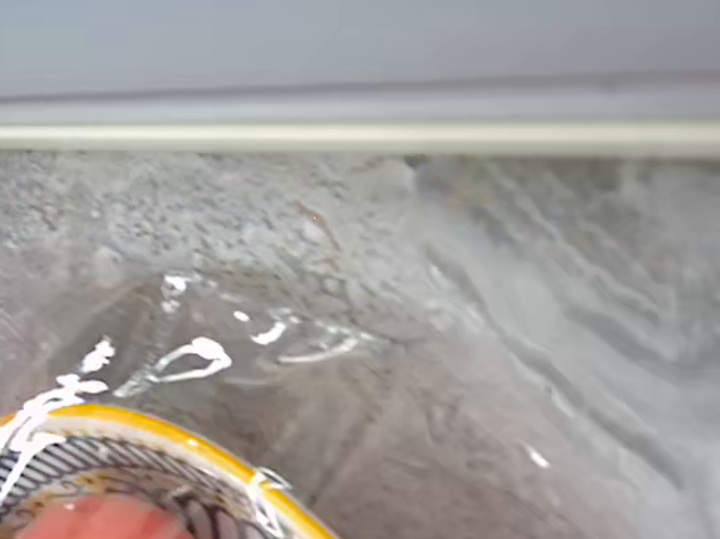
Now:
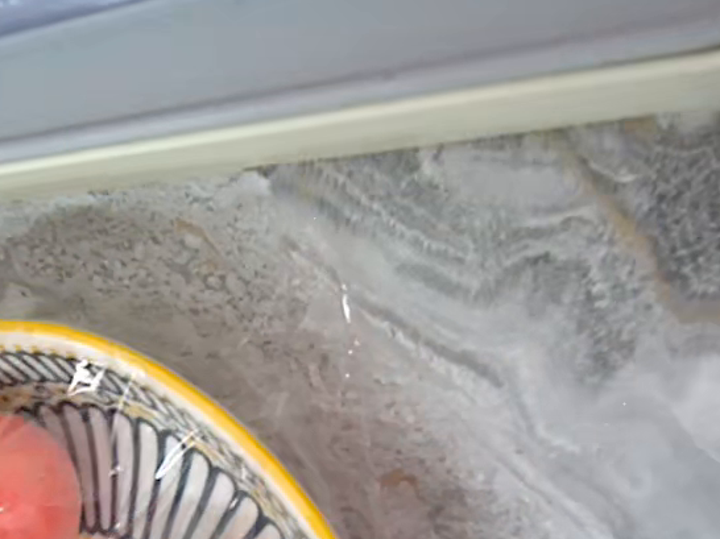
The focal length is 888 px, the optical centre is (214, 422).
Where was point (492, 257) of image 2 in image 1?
[700, 321]
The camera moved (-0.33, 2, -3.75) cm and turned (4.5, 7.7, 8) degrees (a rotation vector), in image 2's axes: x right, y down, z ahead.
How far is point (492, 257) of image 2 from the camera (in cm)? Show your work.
Same point in image 1: (700, 321)
Lens distortion: small, but non-square pixels can throw off triangulation
Depth: about 18.9 cm
